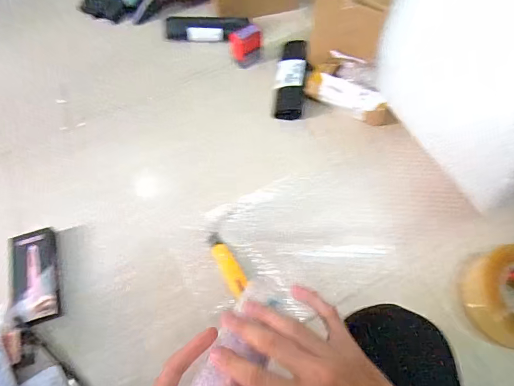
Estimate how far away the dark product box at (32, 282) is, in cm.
64.2
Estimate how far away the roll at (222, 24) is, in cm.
90.0
